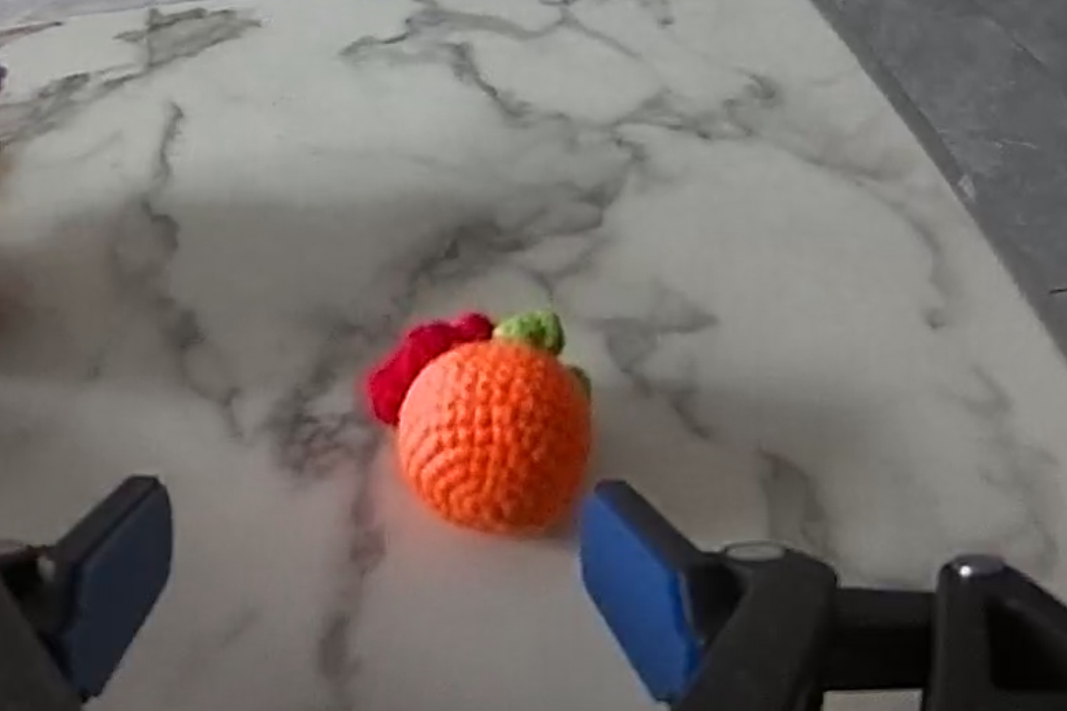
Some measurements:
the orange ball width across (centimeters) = 4.1
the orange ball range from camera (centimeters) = 20.3
